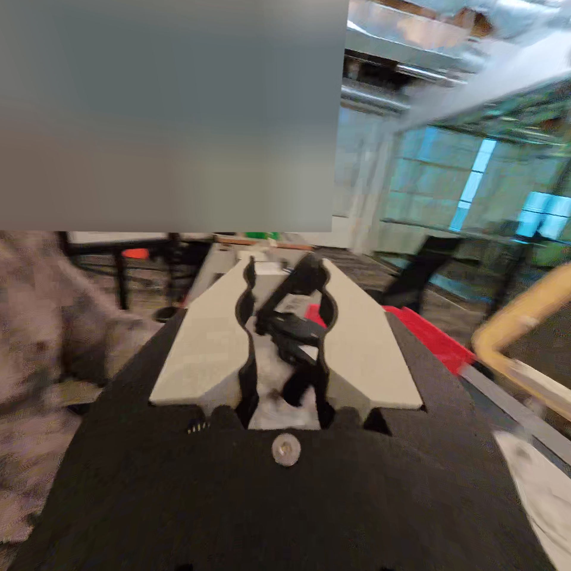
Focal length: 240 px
depth from camera for the point at (402, 10)
(Unit: cm) Reply in plain English. -> The point at (402, 10) lies at roughly 257.0 cm from the camera.
distance the point at (53, 398) and the point at (402, 10)
(Unit: cm) Reply in plain English. -> Measured in 3D, the distance from the point at (53, 398) to the point at (402, 10) is 412.5 cm.
How far away from the viewer does the point at (233, 277) sit in cm? Reply in plain English. -> Measured from the camera, the point at (233, 277) is 11.2 cm away.
From the camera, how far is the point at (4, 359) in cm? Reply in plain English. -> Looking through the camera, the point at (4, 359) is about 19.8 cm away.
How far into the scene is the point at (53, 398), counting from the camera in cm? Reply in plain English. -> The depth at the point at (53, 398) is 24.4 cm.
Determine the distance from the point at (352, 554) to the point at (4, 359). (Unit: cm) Reply in plain English. -> A straight line from the point at (352, 554) to the point at (4, 359) would be 29.2 cm long.
